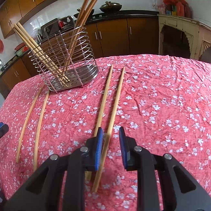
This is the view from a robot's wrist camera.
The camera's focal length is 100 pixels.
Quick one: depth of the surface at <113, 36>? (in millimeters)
roughly 1029 mm

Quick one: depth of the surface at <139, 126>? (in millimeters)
roughly 138 mm

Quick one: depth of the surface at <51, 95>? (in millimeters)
roughly 235 mm

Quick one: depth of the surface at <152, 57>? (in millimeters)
roughly 262 mm

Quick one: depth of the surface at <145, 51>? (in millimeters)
roughly 1145 mm

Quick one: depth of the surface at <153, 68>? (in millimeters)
roughly 224 mm

